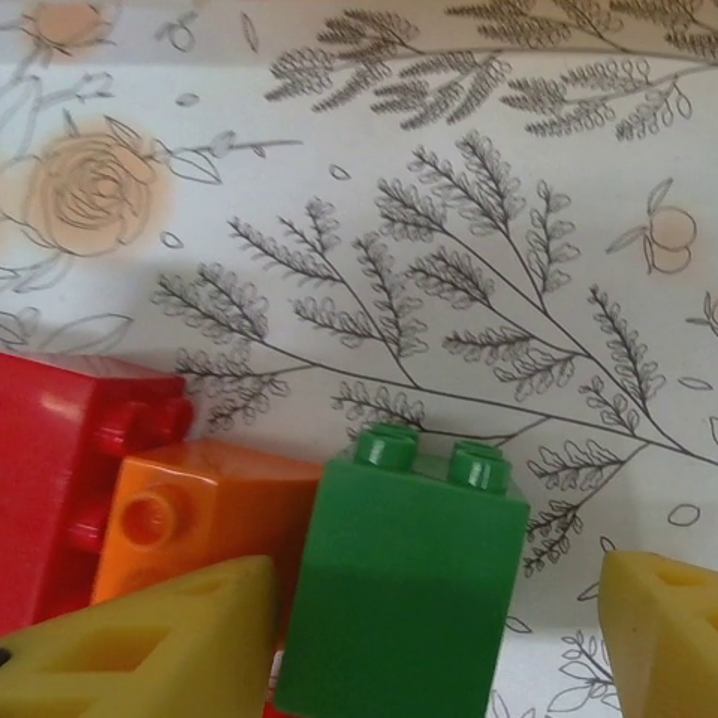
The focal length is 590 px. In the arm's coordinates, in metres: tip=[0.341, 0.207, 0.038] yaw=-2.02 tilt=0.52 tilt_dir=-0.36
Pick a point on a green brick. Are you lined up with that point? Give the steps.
Green brick: pixel (407, 576)
Spot straight below the gripper: (441, 581)
Error right in the image ≈ -0.005 m
Error up in the image ≈ 0.003 m
Image right, in the arm's axes = (cos(yaw), sin(yaw)) = (cos(-2.02), sin(-2.02)) = (-0.434, -0.901)
Image up, in the arm's axes = (-sin(yaw), cos(yaw)) = (0.901, -0.434)
Move = error right × image right + error up × image up = -0.005 × (-0.434, -0.901) + 0.003 × (0.901, -0.434) = (0.005, 0.003) m
Goal = tip + move = (0.341, 0.207) + (0.005, 0.003) = (0.346, 0.210) m
Distance to move = √(0.005² + 0.003²) = 0.006 m
Lined up (within 0.02 m)? 0.006 < 0.02, so yes
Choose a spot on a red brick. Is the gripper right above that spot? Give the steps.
Red brick: pixel (26, 479)
Spot straight below the gripper: (441, 581)
Error right in the image ≈ -0.063 m
Error up in the image ≈ 0.018 m
Image right, in the arm's axes = (cos(yaw), sin(yaw)) = (cos(-2.02), sin(-2.02)) = (-0.434, -0.901)
Image up, in the arm's axes = (-sin(yaw), cos(yaw)) = (0.901, -0.434)
Move = error right × image right + error up × image up = -0.063 × (-0.434, -0.901) + 0.018 × (0.901, -0.434) = (0.044, 0.049) m
Goal = tip + move = (0.341, 0.207) + (0.044, 0.049) = (0.385, 0.256) m
Distance to move = √(0.044² + 0.049²) = 0.066 m
Lined up (within 0.02 m)? 0.066 ≥ 0.02, so no
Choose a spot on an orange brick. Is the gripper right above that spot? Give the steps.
Orange brick: pixel (198, 516)
Spot straight below the gripper: (441, 581)
Error right in the image ≈ -0.037 m
Error up in the image ≈ 0.012 m
Image right, in the arm's axes = (cos(yaw), sin(yaw)) = (cos(-2.02), sin(-2.02)) = (-0.434, -0.901)
Image up, in the arm's axes = (-sin(yaw), cos(yaw)) = (0.901, -0.434)
Move = error right × image right + error up × image up = -0.037 × (-0.434, -0.901) + 0.012 × (0.901, -0.434) = (0.027, 0.028) m
Goal = tip + move = (0.341, 0.207) + (0.027, 0.028) = (0.368, 0.235) m
Distance to move = √(0.027² + 0.028²) = 0.039 m
Lined up (within 0.02 m)? 0.039 ≥ 0.02, so no
